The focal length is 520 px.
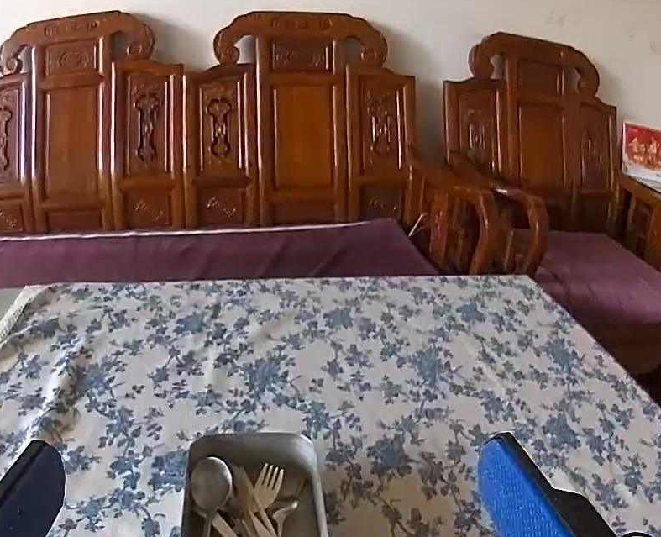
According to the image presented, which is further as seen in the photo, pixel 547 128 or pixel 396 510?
pixel 547 128

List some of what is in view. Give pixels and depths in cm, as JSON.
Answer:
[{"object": "blue floral cloth", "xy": [358, 365], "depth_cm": 70.3}]

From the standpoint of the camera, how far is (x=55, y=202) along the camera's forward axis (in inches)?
56.10

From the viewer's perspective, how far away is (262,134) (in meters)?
1.495

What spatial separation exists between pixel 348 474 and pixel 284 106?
1213mm

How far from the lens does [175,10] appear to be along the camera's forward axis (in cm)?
139.3

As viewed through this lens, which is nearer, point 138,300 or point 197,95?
point 138,300

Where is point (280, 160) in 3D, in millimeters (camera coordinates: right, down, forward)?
(-146, -324, 1517)

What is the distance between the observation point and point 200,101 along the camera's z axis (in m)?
1.453

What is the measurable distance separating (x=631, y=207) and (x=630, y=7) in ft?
2.605

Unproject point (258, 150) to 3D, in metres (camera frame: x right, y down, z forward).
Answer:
(-0.210, -0.351, 1.500)

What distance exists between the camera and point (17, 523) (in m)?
0.079

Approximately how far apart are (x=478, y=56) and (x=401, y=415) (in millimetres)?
1340

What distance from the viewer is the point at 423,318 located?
83.4 centimetres

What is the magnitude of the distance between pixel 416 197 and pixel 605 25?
1.050m

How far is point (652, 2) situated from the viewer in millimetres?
1562

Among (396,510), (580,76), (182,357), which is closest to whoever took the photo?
(396,510)

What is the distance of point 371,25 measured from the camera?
57.61 inches
